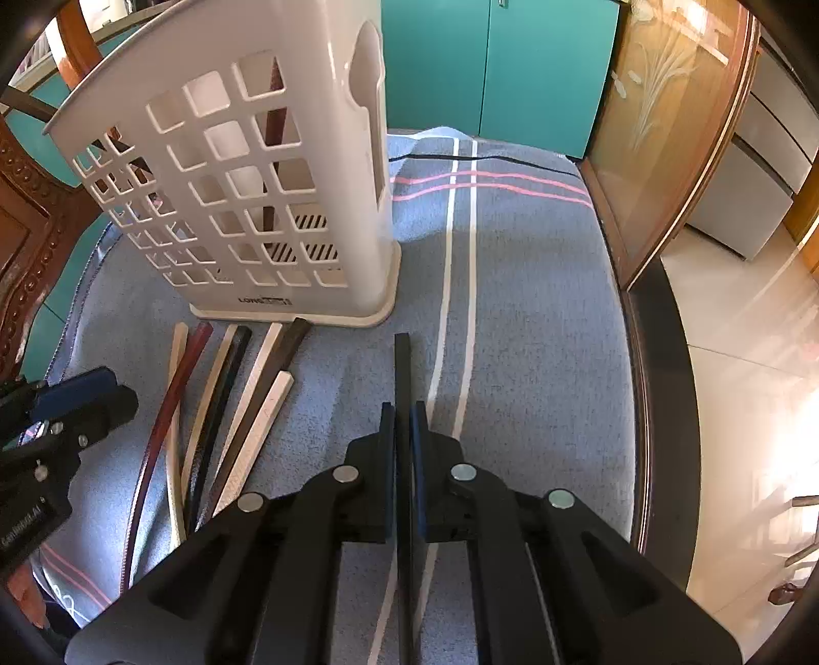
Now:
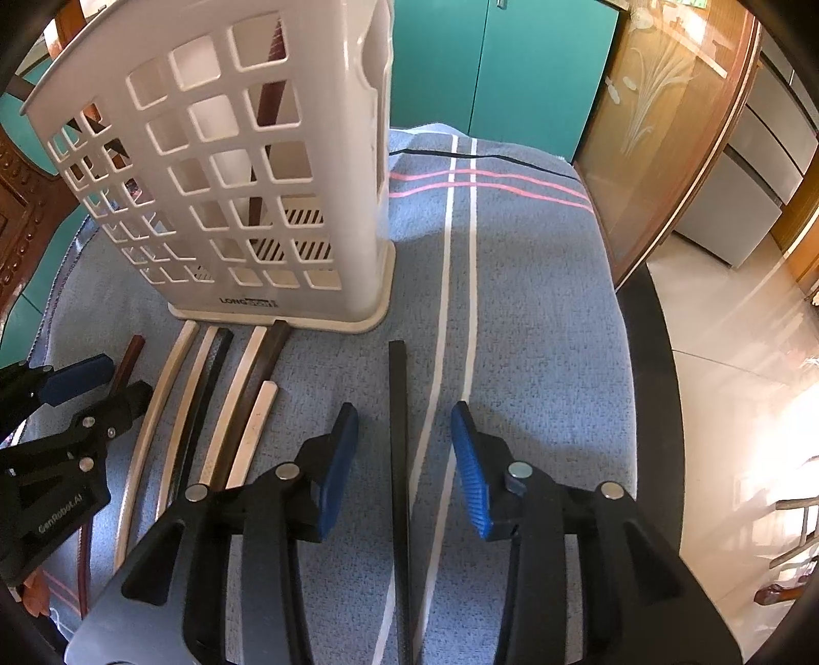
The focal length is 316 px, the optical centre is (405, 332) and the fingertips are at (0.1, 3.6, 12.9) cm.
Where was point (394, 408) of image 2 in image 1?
[398, 395]
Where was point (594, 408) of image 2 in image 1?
[592, 393]
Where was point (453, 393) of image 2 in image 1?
[453, 378]
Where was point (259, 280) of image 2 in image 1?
[274, 280]
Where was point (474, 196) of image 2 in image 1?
[474, 196]
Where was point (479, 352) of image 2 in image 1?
[478, 338]
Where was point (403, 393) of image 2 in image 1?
[407, 381]
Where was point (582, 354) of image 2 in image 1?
[579, 341]
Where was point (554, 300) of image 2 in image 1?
[550, 291]
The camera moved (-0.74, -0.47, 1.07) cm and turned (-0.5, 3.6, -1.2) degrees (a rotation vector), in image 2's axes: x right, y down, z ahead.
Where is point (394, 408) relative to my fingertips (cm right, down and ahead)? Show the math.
Match in image 1: (398, 395)
Lens distortion: small
With the camera's turn undone = (398, 395) rotated by (0.5, -3.6, 1.2) degrees = (377, 392)
Shift in x = 377 - 394 = -17 px
Pixels from centre = 377 - 405 = -28 px
Depth = (focal length · move right - pixels from centre · move ahead) / shift = (316 · (-0.74) - (-28) · 1.07) / (-17) = (-233.84 - (-29.96)) / (-17) = -203.88 / (-17) = 12.0 cm
Right of the camera = (x - centre x) · depth / focal length = (394 - 405) · 12.0 / 316 = -0.4 cm
Down from the camera = (y - centre y) · depth / focal length = (408 - 332) · 12.0 / 316 = 2.9 cm
From the fingertips = (right, down, depth) - fingertips = (-0.4, 2.9, 12.0) - (0.1, 3.6, 12.9) = (-0.5, -0.7, -0.9) cm
Would closing now pinch that exact spot? yes
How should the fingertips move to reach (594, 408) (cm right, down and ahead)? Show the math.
Match in image 1: (592, 393)
Lens distortion: too large to triangulate
Estimated depth ≈ 11.4 cm
Right of the camera ≈ 8.0 cm
Down from the camera ≈ 3.2 cm
From the fingertips = (right, down, depth) - fingertips = (8.0, 3.2, 11.4) - (0.1, 3.6, 12.9) = (7.9, -0.4, -1.5) cm
Would closing now pinch that exact spot? no
